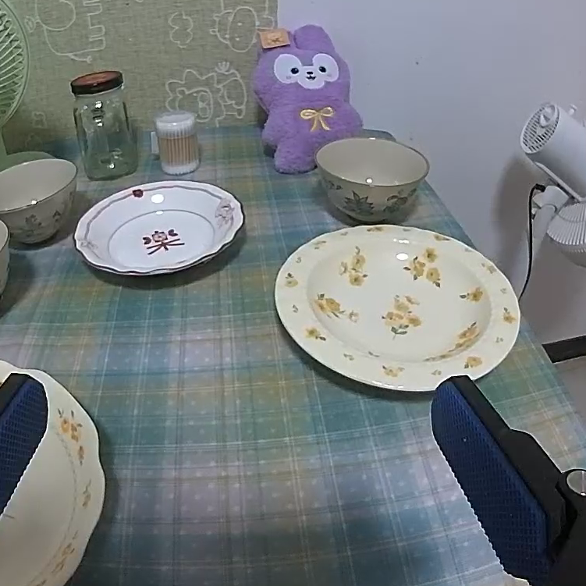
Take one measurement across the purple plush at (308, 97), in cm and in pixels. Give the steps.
Actual size ≈ 12.3 cm
Endpoints: (264, 109), (349, 87)
Size in pixels = √((349 − 264)² + (109 − 87)²) = 88 px
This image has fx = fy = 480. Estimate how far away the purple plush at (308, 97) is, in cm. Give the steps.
Distance = focal length × actual size / size in pixels = 480 × 12.3 / 88 = 67.1 cm
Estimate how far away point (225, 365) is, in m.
0.369
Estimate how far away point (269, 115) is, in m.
0.645
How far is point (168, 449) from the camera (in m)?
0.306
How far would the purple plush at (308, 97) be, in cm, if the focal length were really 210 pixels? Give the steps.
Distance = focal length × actual size / size in pixels = 210 × 12.3 / 88 = 29.4 cm
